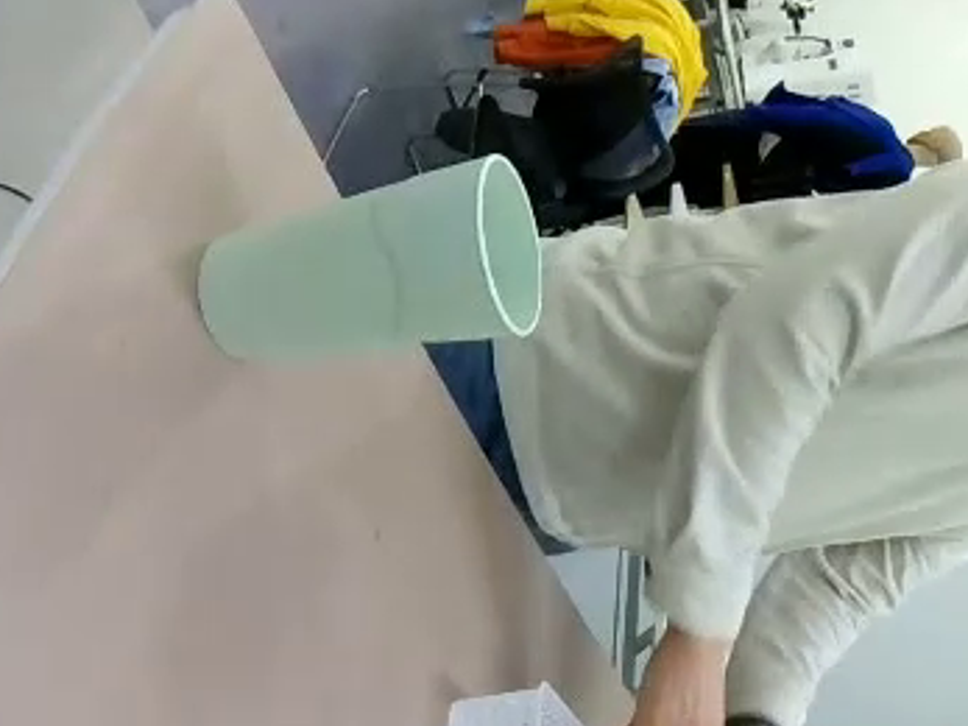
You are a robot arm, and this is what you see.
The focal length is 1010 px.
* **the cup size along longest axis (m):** 0.174
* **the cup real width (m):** 0.074
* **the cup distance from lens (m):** 0.441
